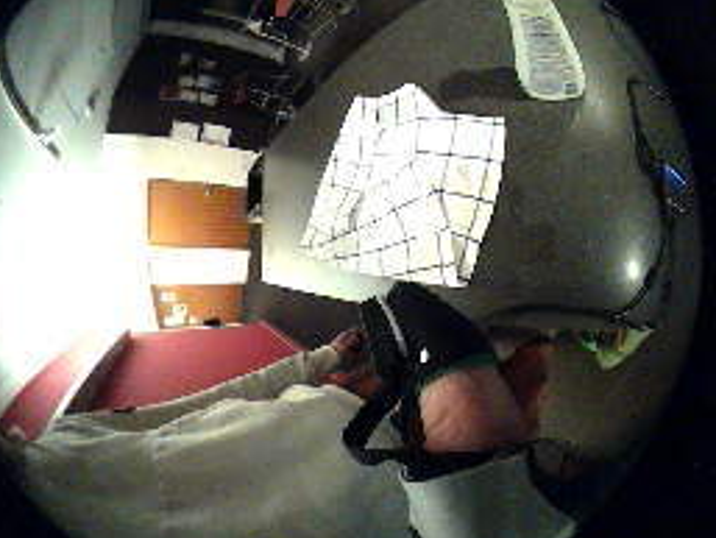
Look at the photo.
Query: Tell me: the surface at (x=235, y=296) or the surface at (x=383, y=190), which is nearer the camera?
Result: the surface at (x=383, y=190)
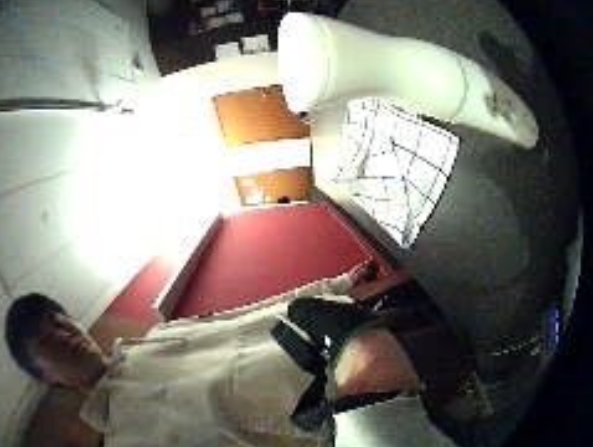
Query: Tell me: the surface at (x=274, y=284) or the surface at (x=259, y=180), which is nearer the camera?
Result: the surface at (x=274, y=284)
